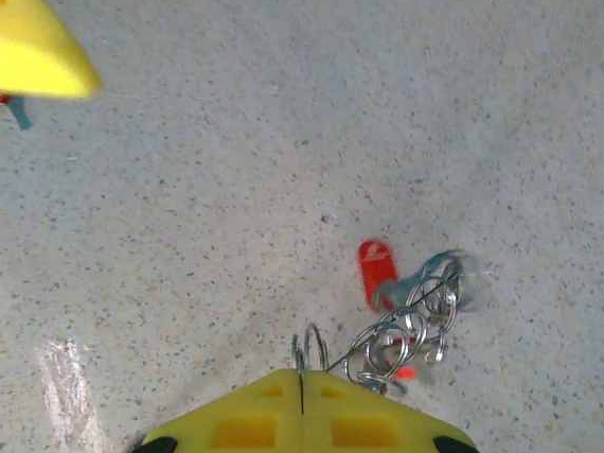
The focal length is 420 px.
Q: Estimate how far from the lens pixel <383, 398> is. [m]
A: 0.075 m.
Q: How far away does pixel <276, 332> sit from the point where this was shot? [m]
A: 0.240 m.
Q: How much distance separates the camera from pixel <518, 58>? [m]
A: 0.346 m.
